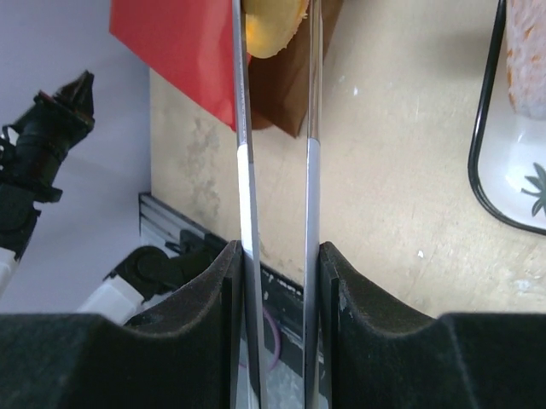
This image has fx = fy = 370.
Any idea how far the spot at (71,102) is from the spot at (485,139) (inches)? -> ~20 inches
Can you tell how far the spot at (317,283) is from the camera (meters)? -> ~0.12 meters
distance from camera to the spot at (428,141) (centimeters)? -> ~30 centimeters
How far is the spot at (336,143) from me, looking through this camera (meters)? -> ~0.38 meters
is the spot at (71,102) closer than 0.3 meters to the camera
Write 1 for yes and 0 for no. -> 0
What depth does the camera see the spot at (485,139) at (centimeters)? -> ~26 centimeters
